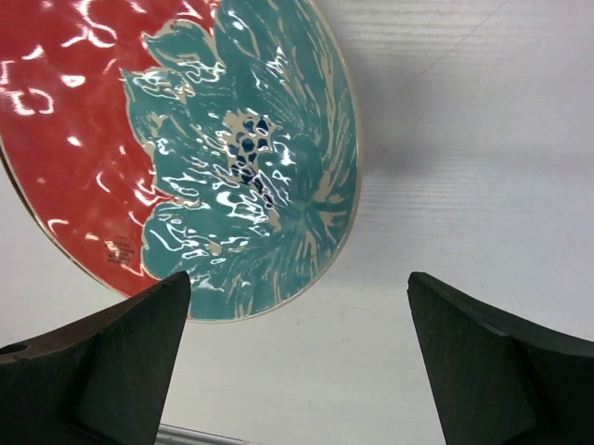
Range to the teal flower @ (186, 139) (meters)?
About 0.198 meters from the camera.
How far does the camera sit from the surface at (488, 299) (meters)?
Maybe 0.245 meters.
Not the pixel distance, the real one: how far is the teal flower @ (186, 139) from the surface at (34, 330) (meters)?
Somewhere around 0.306 meters.
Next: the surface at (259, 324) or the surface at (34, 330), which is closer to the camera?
Looks like the surface at (259, 324).
